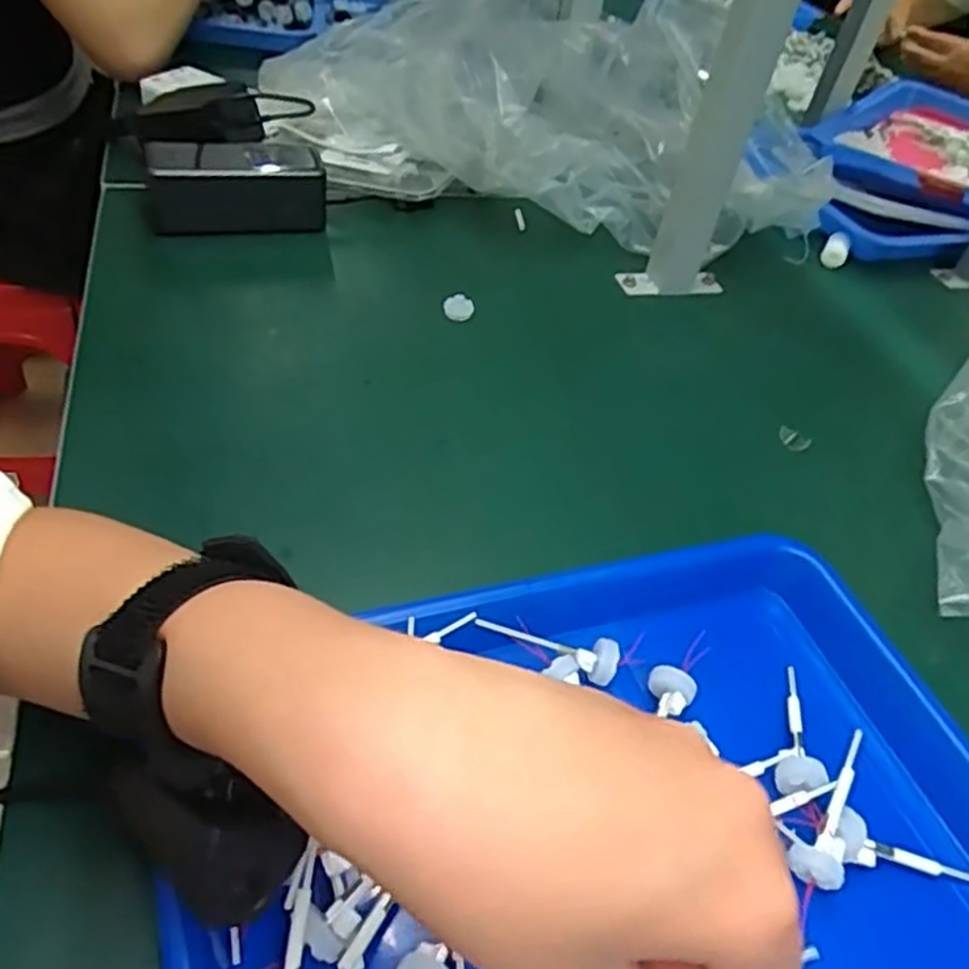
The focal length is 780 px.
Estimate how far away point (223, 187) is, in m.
0.579
